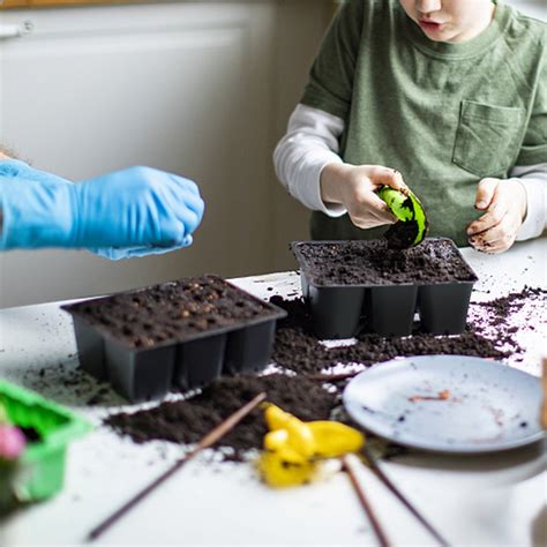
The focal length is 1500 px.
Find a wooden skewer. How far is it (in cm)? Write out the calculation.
Location: (179, 464)
Opposite edges: (87, 538), (264, 395)
Size in pixels = sqrt((264 - 87)**2 + (538 - 395)**2) = 228 px
Real size ~ 17.9 cm
Distance = focal length * real size / size in pixels = 1500 * 17.9 / 228 = 117.8 cm
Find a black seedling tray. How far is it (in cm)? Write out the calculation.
Location: (173, 336)
Opposite edges: (76, 343), (284, 315)
Size in pixels = sqrt((284 - 76)**2 + (343 - 315)**2) = 210 px
Real size ~ 17.6 cm
Distance = focal length * real size / size in pixels = 1500 * 17.6 / 210 = 125.7 cm
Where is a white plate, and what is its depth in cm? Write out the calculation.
Location: (451, 406)
Opposite edges: (343, 397), (539, 409)
Size in pixels = sqrt((539 - 343)**2 + (409 - 397)**2) = 196 px
Real size ~ 16.1 cm
Distance = focal length * real size / size in pixels = 1500 * 16.1 / 196 = 123.2 cm
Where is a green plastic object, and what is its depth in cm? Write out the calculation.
Location: (405, 216)
Opposite edges: (388, 186), (416, 245)
Size in pixels = sqrt((416 - 388)**2 + (245 - 186)**2) = 65 px
Real size ~ 6.2 cm
Distance = focal length * real size / size in pixels = 1500 * 6.2 / 65 = 143.1 cm
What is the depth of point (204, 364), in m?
1.250
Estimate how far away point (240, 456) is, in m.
1.160
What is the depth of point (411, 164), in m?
1.736
